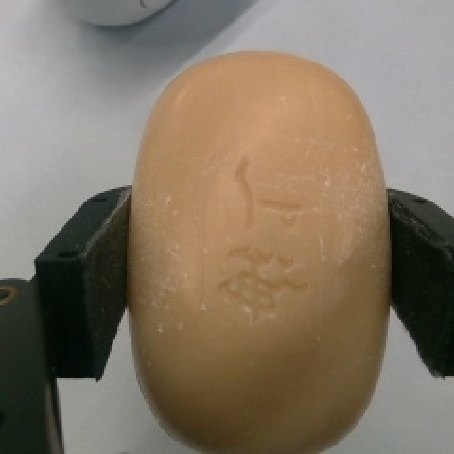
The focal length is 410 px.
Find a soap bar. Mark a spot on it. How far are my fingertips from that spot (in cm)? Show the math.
Where the fingertips would meet: pixel (247, 209), depth ~ 10.8 cm
Soap bar: pixel (260, 241), depth ~ 7.4 cm
Forward = object depth - fingertip depth = 7.4 - 10.8 = -3.4 cm
Right of the fingertips ~ 0.1 cm
Down from the fingertips ~ 0.7 cm
Straight-line distance = sqrt(forward**2 + right**2 + down**2) = sqrt((-3.4)**2 + 0.1**2 + 0.7**2) = 3.5 cm
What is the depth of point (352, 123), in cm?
8.2
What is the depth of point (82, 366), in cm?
7.5
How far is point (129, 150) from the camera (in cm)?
20.3
